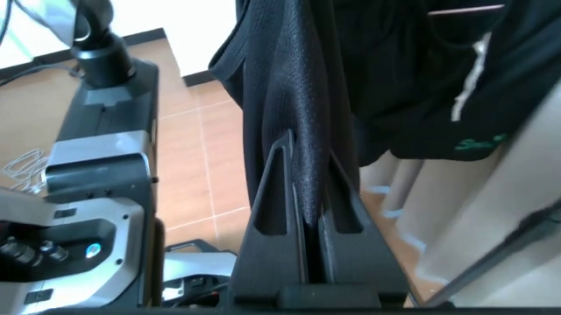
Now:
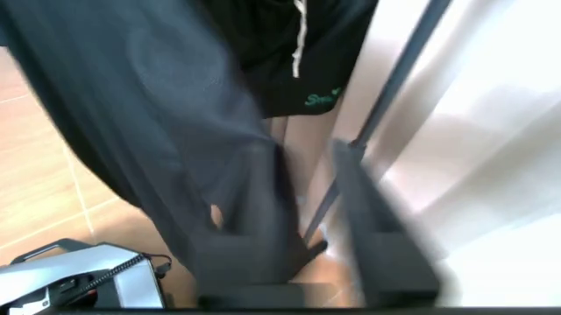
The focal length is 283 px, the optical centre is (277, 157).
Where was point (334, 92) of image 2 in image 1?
[497, 138]
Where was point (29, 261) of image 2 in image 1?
[172, 252]
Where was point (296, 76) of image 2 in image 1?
[455, 120]
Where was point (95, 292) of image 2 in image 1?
[216, 294]
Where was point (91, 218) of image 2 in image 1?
[217, 223]
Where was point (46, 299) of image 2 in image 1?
[181, 289]
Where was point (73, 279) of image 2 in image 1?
[202, 278]
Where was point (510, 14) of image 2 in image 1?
out of view
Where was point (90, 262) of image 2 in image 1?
[216, 265]
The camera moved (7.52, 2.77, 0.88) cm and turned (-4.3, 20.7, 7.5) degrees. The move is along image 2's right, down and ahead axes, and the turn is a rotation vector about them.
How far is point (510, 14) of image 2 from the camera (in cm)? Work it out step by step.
Match in image 1: out of view, so can't triangulate
Depth ≈ 38.5 cm
